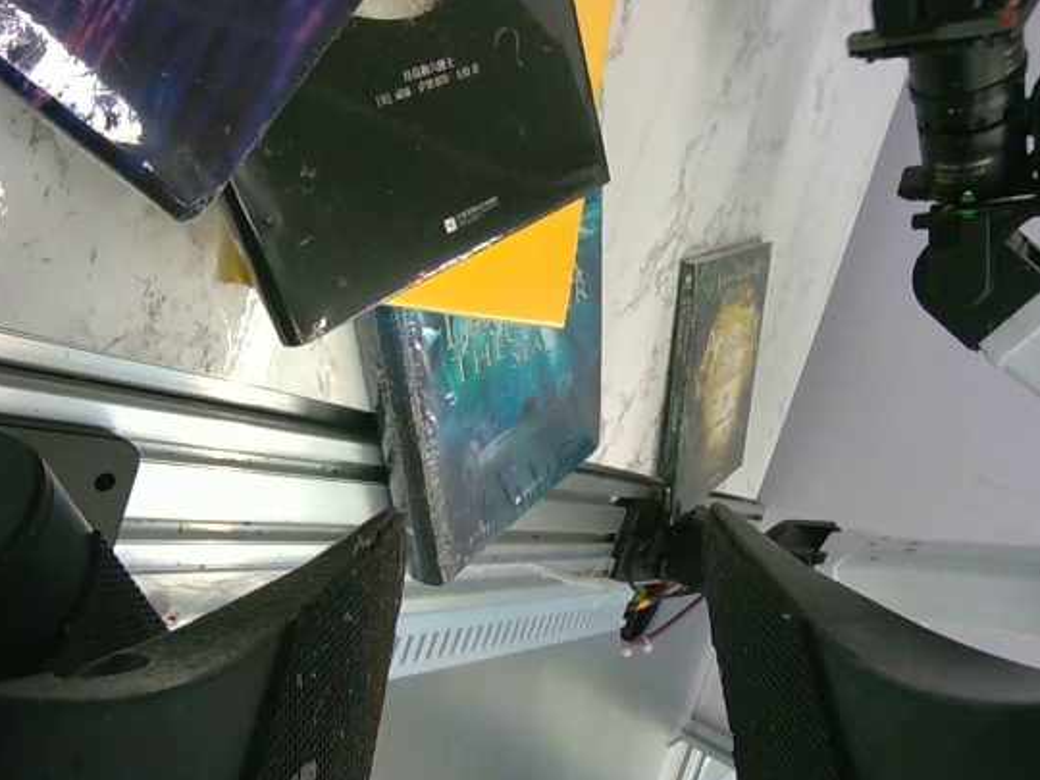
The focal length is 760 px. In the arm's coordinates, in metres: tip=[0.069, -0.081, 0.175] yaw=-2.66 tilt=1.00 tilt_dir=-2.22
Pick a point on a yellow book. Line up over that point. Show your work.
Yellow book: pixel (519, 282)
Spot straight below the gripper: (109, 335)
Offset right in the image ≈ 0.138 m
Offset up in the image ≈ -0.010 m (measured in the arm's xy plane; from this camera angle, the point appears above the landing spot)
Image right, in the arm's axes = (cos(yaw), sin(yaw)) = (cos(-2.66), sin(-2.66)) = (-0.886, -0.463)
Image up, in the arm's axes = (-sin(yaw), cos(yaw)) = (0.463, -0.886)
Move = offset right × image right + offset up × image up = 0.138 × (-0.886, -0.463) + (-0.010) × (0.463, -0.886) = (-0.127, -0.055) m
Goal = tip + move = (0.069, -0.081) + (-0.127, -0.055) = (-0.058, -0.136) m
Distance to move = √((-0.127)² + (-0.055)²) = 0.138 m
Lined up to begin with (within 0.02 m)? 0.138 ≥ 0.02, so no
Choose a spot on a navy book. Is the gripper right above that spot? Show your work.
Navy book: pixel (484, 403)
Spot straight below the gripper: (109, 335)
Offset right in the image ≈ 0.144 m
Offset up in the image ≈ -0.078 m
Image right, in the arm's axes = (cos(yaw), sin(yaw)) = (cos(-2.66), sin(-2.66)) = (-0.886, -0.463)
Image up, in the arm's axes = (-sin(yaw), cos(yaw)) = (0.463, -0.886)
Move = offset right × image right + offset up × image up = 0.144 × (-0.886, -0.463) + (-0.078) × (0.463, -0.886) = (-0.164, 0.002) m
Goal = tip + move = (0.069, -0.081) + (-0.164, 0.002) = (-0.095, -0.079) m
Distance to move = √((-0.164)² + 0.002²) = 0.164 m
Lined up (within 0.02 m)? 0.164 ≥ 0.02, so no
